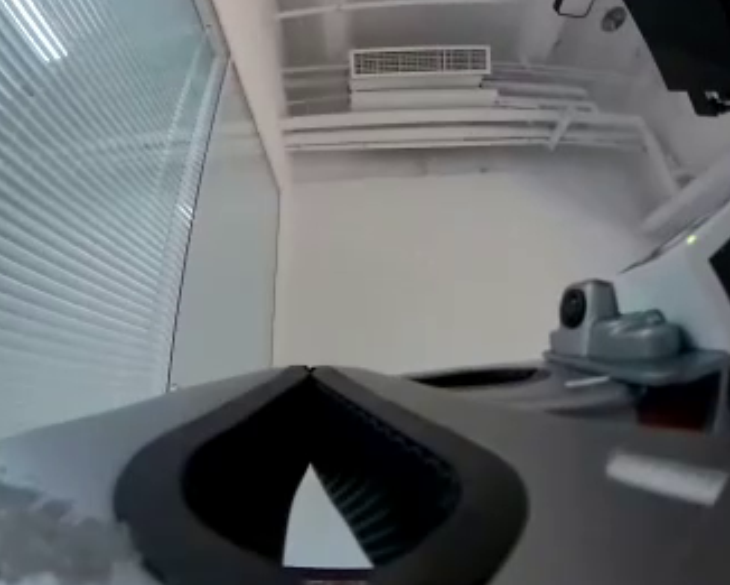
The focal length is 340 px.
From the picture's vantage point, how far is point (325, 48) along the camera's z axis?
221.9 centimetres

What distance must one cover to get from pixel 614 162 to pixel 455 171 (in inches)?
77.88

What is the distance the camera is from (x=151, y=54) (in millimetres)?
622

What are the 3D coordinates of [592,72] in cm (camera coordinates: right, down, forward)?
(233.7, -191.8, 260.8)

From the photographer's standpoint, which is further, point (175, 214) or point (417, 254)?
point (417, 254)

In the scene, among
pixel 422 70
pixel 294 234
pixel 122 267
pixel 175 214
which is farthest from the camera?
pixel 294 234

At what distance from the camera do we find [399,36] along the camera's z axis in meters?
2.202

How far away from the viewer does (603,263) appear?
295.6 centimetres

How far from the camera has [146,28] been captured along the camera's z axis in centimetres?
57.0

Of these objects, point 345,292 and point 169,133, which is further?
point 345,292

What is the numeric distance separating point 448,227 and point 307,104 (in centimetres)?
162.6

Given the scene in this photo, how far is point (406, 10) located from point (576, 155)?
240.3 cm

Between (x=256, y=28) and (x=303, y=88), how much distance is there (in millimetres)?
1069

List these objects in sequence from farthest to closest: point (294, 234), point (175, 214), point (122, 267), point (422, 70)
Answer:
point (294, 234) → point (422, 70) → point (175, 214) → point (122, 267)

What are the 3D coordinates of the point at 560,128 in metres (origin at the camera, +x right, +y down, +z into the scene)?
(1.751, -1.280, 2.559)

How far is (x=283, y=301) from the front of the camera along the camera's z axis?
2593mm

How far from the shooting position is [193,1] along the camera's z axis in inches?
30.51

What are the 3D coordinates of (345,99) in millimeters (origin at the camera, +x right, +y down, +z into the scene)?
(-119, -1633, 2575)

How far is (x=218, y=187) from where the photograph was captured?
4.034 ft

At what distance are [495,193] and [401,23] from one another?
5.631ft

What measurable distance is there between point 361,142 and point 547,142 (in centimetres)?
170.2

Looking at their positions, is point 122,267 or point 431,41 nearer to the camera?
point 122,267

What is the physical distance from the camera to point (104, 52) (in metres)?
0.452
